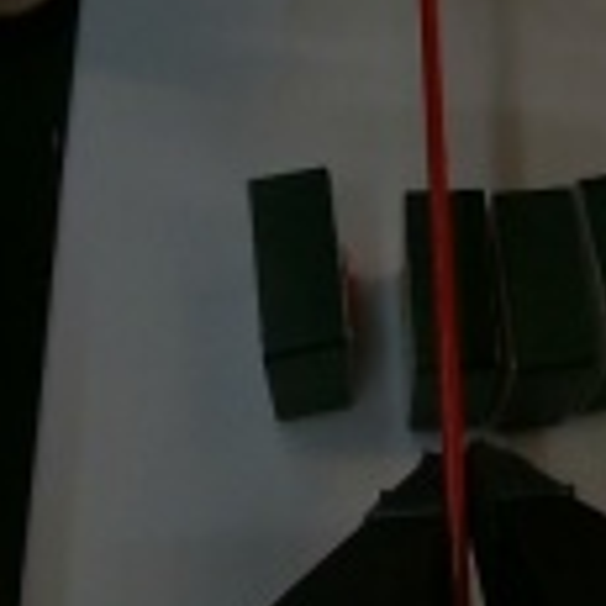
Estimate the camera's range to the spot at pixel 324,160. About 23.1 cm
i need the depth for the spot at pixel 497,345 About 17.3 cm
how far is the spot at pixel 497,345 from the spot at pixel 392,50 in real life About 9.3 cm
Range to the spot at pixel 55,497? About 20.9 cm
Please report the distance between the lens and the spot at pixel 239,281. About 22.2 cm
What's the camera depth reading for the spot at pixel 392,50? About 24.0 cm
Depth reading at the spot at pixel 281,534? About 20.0 cm
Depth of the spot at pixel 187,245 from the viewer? About 22.7 cm
